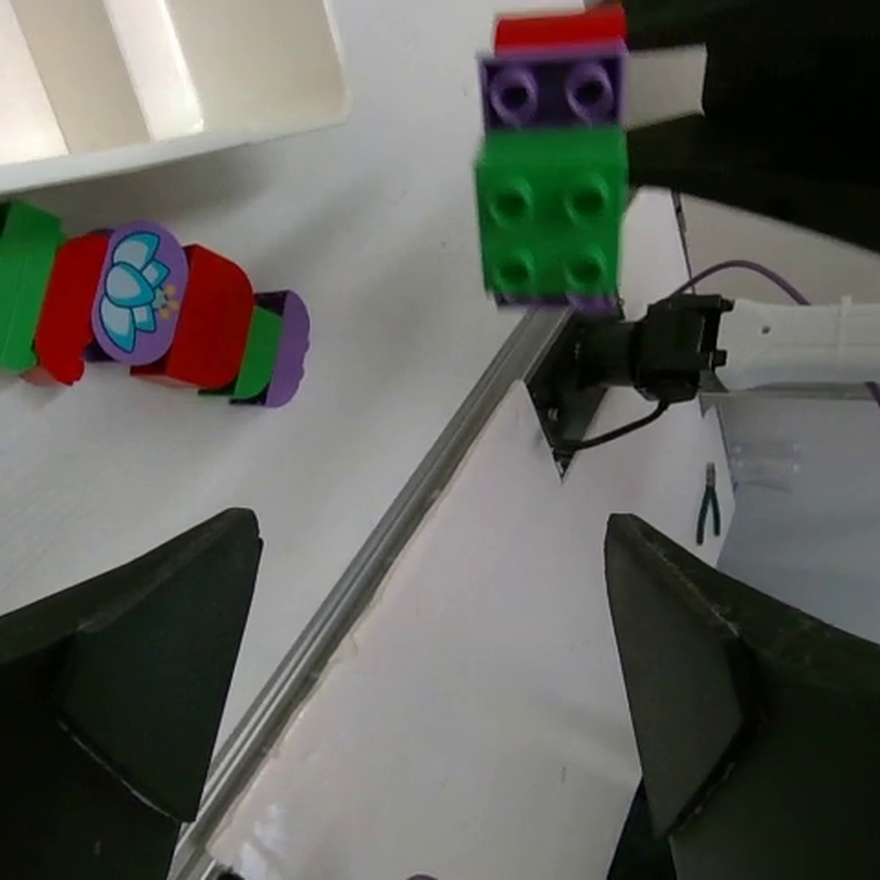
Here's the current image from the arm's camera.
Would the blue flower near <131, 303> have a smaller row number than the purple studded brick near <534, 90> in an image array where row 0 is the top?
No.
If the items were listed from top to bottom as they appear in the image, would the blue flower near <131, 303> come after the purple studded brick near <534, 90>?
Yes.
Seen from the camera, does reaching the blue flower near <131, 303> from its right put the hand between the green square brick near <550, 187> and the blue flower near <131, 303>?
Yes.
If a tool sits on the right side of the blue flower near <131, 303> in the camera's view and pushes it sideways, will the blue flower near <131, 303> move away from the gripper?
Yes.
In a camera coordinate system whose z axis points into the scene, would the purple studded brick near <534, 90> sit at a lower z than the blue flower near <131, 303>?
Yes.
If the green square brick near <550, 187> were picked up and set down right beside the blue flower near <131, 303>, would it have moved mostly away from the camera or toward the camera?
Away from the camera.
